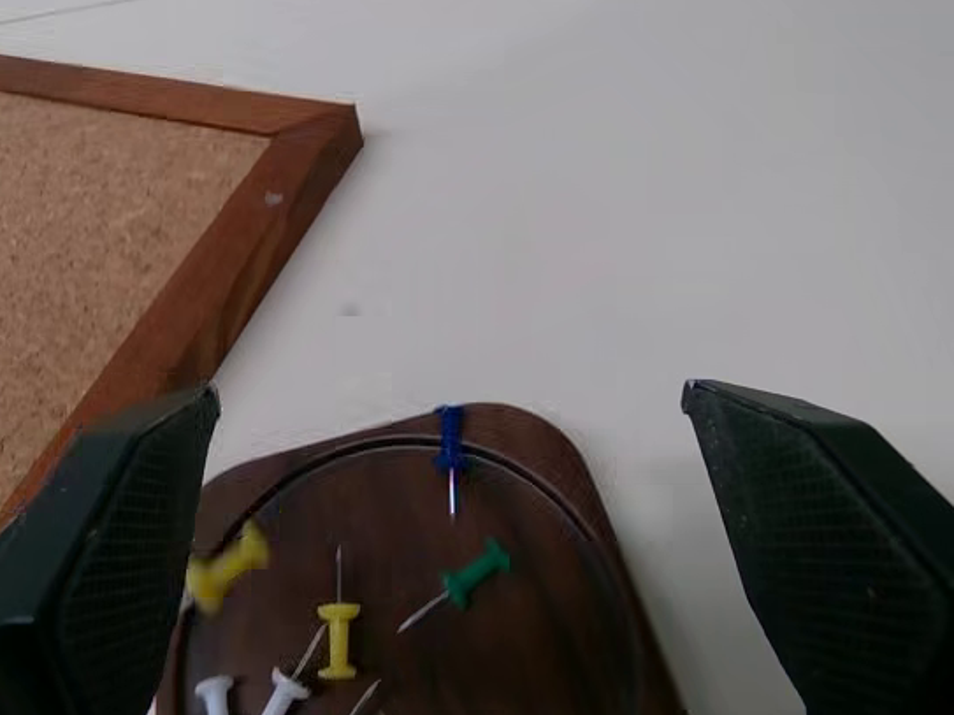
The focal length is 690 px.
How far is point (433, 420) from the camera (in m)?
0.150
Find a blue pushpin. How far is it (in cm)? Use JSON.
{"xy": [452, 459], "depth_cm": 14.3}
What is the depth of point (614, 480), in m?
0.146
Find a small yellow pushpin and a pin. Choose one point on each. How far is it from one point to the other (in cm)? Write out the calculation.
Small yellow pushpin: at (209, 580), depth: about 14.0 cm
Pin: at (459, 582), depth: about 13.0 cm
Difference across the image: about 4.9 cm
Depth difference = 14.0 - 13.0 = 1.0 cm
Distance = sqrt(difference across the image^2 + depth difference^2) = sqrt(4.9^2 + 1.0^2) = 5.0 cm
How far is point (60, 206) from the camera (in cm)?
21.2
